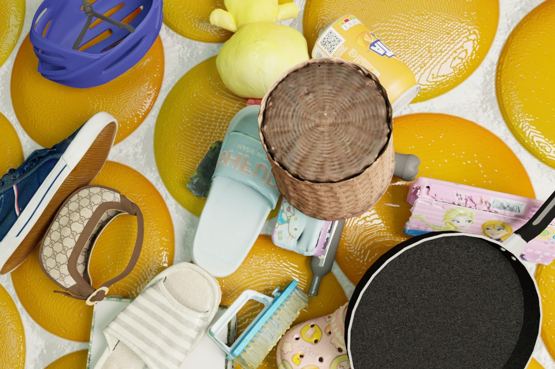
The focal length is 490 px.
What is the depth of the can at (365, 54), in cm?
66.1
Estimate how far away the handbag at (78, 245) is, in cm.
69.8
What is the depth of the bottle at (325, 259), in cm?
65.8
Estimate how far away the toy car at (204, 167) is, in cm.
71.1
